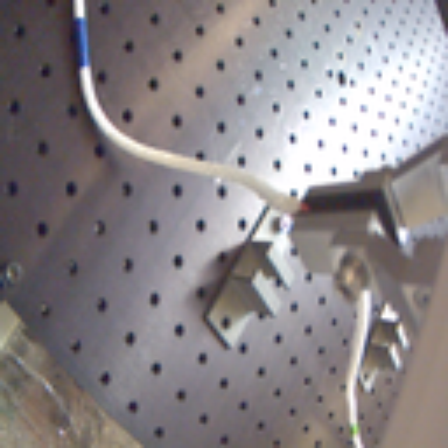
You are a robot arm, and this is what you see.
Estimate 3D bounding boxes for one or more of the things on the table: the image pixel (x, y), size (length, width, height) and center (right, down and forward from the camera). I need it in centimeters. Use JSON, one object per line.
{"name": "gray metal bracket", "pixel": [260, 271], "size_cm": [8.3, 4.3, 2.9], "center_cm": [2.7, 3.2, 26.1]}

